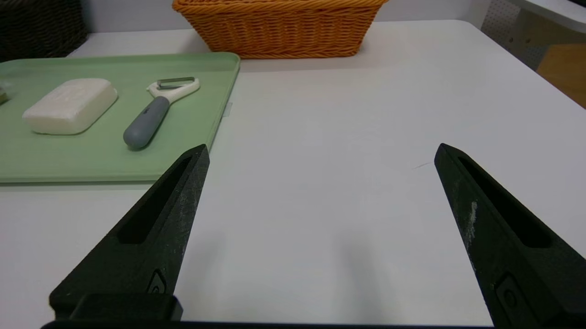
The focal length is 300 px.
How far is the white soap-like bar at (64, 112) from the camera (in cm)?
31.7
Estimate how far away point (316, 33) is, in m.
0.411
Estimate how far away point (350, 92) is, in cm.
36.2
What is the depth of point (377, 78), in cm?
38.8
